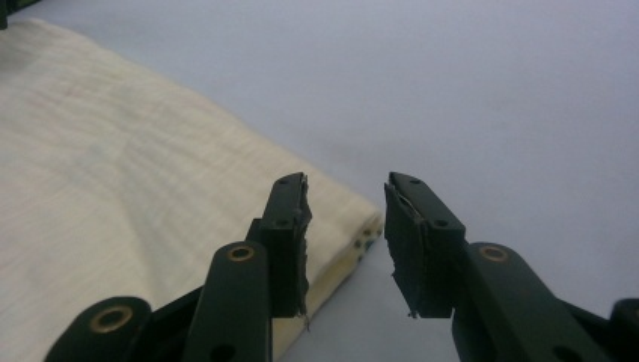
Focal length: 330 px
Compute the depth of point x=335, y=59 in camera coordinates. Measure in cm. 22.3
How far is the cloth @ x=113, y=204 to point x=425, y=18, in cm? 24.1
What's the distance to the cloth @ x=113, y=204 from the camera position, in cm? 16.9
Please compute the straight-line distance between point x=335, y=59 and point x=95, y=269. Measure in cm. 18.4
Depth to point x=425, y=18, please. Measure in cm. 24.3
